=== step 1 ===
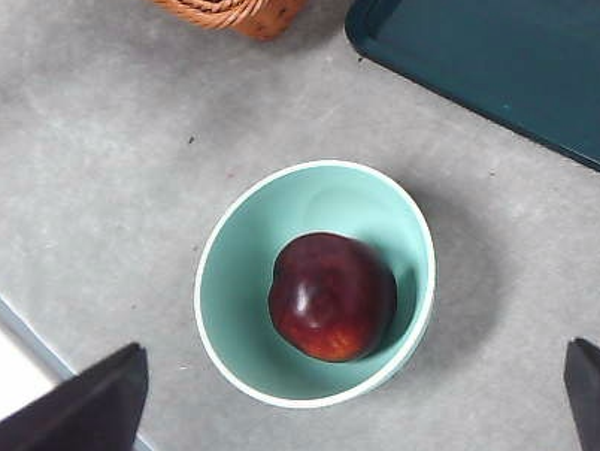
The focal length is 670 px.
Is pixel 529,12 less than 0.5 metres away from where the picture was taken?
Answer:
Yes
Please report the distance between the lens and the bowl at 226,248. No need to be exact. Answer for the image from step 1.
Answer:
0.36 metres
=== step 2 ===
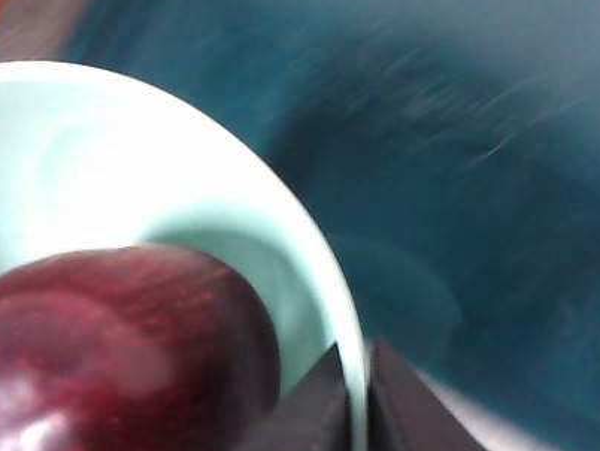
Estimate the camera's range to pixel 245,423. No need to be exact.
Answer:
0.14 metres
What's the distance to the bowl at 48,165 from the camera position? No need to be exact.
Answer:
0.16 metres
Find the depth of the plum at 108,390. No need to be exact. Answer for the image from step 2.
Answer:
0.12 metres
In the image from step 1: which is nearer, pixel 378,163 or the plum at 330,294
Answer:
The plum at 330,294
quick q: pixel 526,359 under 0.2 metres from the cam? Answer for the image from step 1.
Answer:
No
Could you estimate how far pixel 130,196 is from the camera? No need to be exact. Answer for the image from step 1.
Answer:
0.45 metres
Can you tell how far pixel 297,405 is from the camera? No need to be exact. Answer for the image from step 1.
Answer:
0.30 metres
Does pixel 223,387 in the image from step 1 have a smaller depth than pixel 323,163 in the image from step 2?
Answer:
No
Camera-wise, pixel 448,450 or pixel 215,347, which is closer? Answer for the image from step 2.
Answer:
Pixel 448,450
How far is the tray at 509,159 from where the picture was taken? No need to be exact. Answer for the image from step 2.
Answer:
0.21 metres
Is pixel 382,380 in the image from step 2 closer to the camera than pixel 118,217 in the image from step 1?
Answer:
Yes
